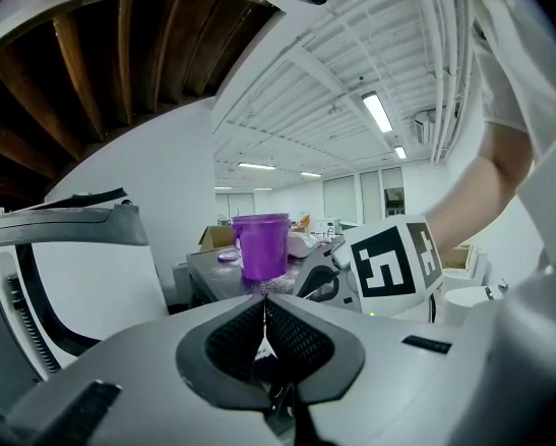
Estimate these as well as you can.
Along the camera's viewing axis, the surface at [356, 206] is 546 centimetres out.
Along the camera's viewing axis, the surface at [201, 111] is 145 centimetres out.
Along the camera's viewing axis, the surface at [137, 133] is 99 centimetres out.
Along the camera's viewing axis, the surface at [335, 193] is 579 centimetres out.
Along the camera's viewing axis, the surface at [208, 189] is 171 centimetres out.
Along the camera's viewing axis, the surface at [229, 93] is 134 centimetres out.
